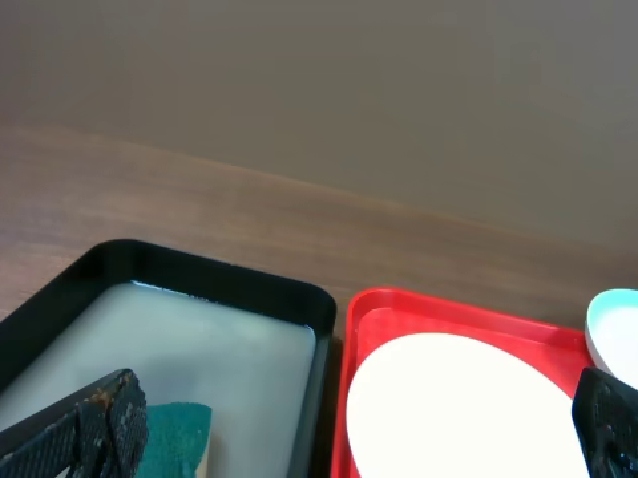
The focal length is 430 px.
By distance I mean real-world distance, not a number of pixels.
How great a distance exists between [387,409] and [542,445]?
119 millimetres

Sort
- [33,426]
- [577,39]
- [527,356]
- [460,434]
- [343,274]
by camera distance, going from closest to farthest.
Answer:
[33,426] → [460,434] → [527,356] → [343,274] → [577,39]

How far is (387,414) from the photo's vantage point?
286mm

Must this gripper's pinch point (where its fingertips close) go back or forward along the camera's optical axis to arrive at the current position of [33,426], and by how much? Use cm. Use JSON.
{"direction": "back", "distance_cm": 1.9}

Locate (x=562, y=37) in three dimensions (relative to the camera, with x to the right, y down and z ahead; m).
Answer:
(0.297, -0.246, 0.497)

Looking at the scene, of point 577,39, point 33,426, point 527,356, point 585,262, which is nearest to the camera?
point 33,426

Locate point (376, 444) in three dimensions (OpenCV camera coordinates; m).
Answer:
(0.036, 0.128, 0.265)

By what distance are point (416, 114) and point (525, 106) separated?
0.143 m

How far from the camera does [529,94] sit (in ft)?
1.752

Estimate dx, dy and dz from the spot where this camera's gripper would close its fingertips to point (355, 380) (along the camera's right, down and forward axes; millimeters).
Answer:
(17, 61, 192)

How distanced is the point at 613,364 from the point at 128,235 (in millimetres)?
471

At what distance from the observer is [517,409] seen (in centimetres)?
31.8

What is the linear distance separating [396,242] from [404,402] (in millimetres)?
248

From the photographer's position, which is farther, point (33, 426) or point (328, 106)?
point (328, 106)

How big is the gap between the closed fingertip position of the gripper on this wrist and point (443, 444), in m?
0.227

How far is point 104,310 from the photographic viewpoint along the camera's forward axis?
1.082ft

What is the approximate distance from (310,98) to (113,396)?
0.516 meters

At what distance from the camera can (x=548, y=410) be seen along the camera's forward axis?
1.026 feet

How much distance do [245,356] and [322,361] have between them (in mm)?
56

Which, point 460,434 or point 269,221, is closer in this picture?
point 460,434

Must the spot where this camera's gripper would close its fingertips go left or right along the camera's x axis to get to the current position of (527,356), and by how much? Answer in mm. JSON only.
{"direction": "right", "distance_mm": 182}

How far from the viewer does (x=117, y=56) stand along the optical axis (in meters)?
0.549

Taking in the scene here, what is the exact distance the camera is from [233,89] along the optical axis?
1.833 feet

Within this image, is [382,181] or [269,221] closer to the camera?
[269,221]

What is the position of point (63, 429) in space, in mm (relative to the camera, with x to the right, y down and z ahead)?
(-43, 32, 76)

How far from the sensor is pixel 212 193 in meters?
0.527

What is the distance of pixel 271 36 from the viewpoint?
52.3 cm
